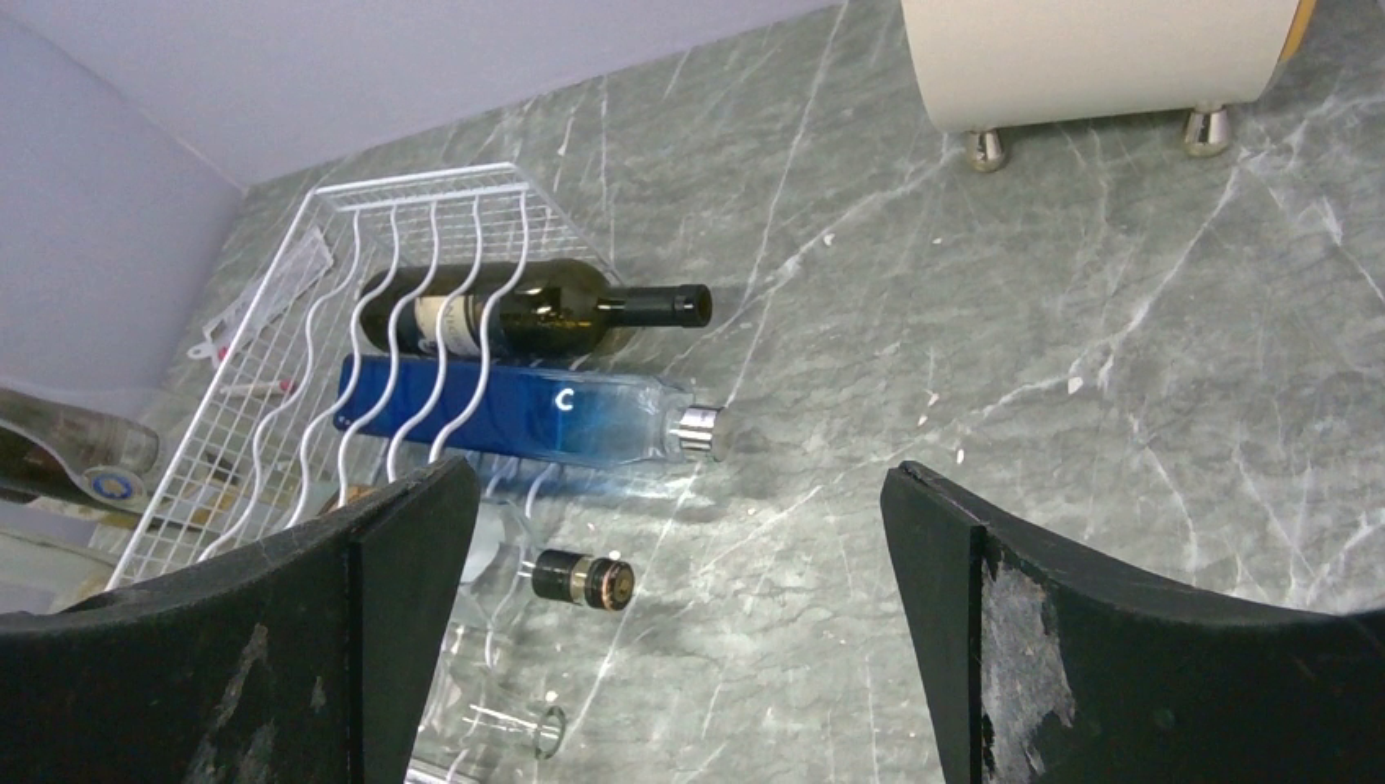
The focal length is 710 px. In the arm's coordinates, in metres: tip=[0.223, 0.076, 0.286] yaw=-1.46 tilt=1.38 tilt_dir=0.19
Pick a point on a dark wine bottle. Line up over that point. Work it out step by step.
Dark wine bottle: pixel (561, 311)
Where the gripper would land: (894, 652)
Offset right in the picture: about -0.194 m
Offset up in the picture: about 0.228 m
Picture right, in the arm's axes = (cos(yaw), sin(yaw)) = (cos(-1.46), sin(-1.46)) = (0.111, -0.994)
Picture up, in the arm's axes = (-sin(yaw), cos(yaw)) = (0.994, 0.111)
Move = offset right * picture right + offset up * picture up = -0.194 * (0.111, -0.994) + 0.228 * (0.994, 0.111) = (0.205, 0.218) m
Target = tip + move = (0.223, 0.076) + (0.205, 0.218) = (0.428, 0.294) m
Length of the move = sqrt(0.205^2 + 0.218^2) = 0.299 m
Lined up already (within 0.02 m)? 0.299 >= 0.02, so no
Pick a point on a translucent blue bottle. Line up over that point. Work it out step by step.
Translucent blue bottle: pixel (598, 420)
Where the gripper would land: (894, 652)
Offset right in the picture: about -0.154 m
Offset up in the picture: about 0.134 m
Picture right, in the arm's axes = (cos(yaw), sin(yaw)) = (cos(-1.46), sin(-1.46)) = (0.111, -0.994)
Picture up, in the arm's axes = (-sin(yaw), cos(yaw)) = (0.994, 0.111)
Move = offset right * picture right + offset up * picture up = -0.154 * (0.111, -0.994) + 0.134 * (0.994, 0.111) = (0.116, 0.168) m
Target = tip + move = (0.223, 0.076) + (0.116, 0.168) = (0.339, 0.244) m
Length of the move = sqrt(0.116^2 + 0.168^2) = 0.204 m
Lined up already (within 0.02 m)? 0.204 >= 0.02, so no
